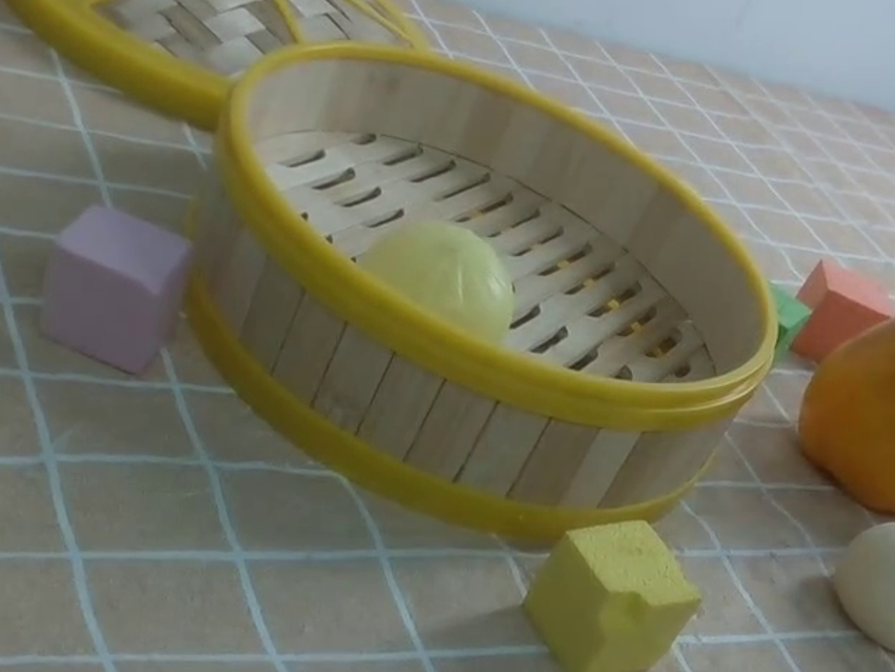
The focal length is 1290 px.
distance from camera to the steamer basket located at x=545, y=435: 41 cm
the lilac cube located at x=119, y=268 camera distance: 40 cm
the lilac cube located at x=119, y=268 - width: 4 cm
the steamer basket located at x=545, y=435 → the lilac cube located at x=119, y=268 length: 14 cm
